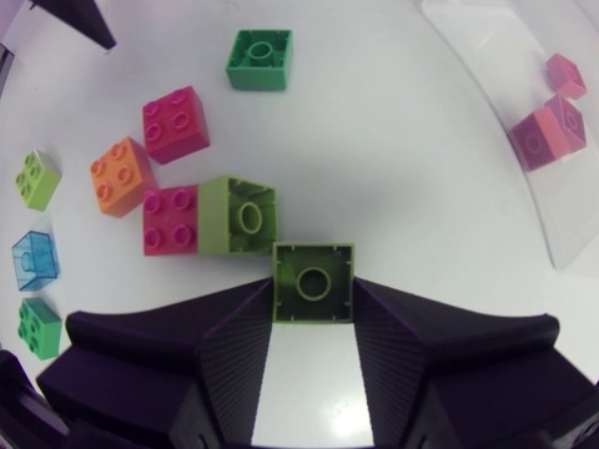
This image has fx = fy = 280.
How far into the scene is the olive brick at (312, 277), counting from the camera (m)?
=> 0.104
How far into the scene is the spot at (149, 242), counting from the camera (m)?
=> 0.119
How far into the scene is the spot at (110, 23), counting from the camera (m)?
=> 0.168
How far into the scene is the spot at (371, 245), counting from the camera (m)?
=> 0.138
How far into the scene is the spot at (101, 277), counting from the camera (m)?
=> 0.138
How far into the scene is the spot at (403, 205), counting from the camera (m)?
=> 0.140
